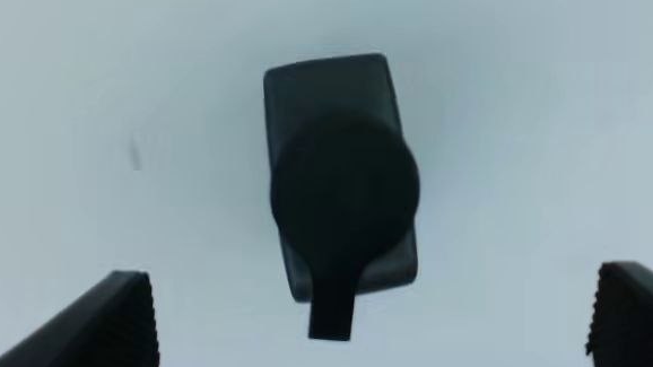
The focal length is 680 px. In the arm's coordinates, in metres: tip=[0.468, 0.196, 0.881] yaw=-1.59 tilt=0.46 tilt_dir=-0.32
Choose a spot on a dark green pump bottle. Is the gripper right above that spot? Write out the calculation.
Dark green pump bottle: at (340, 174)
Spot straight below the gripper: (360, 271)
Error right in the image ~ -0.004 m
Error up in the image ~ 0.020 m
Image right, in the arm's axes = (cos(yaw), sin(yaw)) = (cos(-1.59), sin(-1.59)) = (-0.019, -1.000)
Image up, in the arm's axes = (-sin(yaw), cos(yaw)) = (1.000, -0.019)
Move = error right * image right + error up * image up = -0.004 * (-0.019, -1.000) + 0.020 * (1.000, -0.019) = (0.020, 0.004) m
Goal = tip + move = (0.468, 0.196) + (0.020, 0.004) = (0.488, 0.200) m
Length of the move = sqrt(0.020**2 + 0.004**2) = 0.02040 m
Lined up (within 0.02 m)? 0.02040 >= 0.02, so no
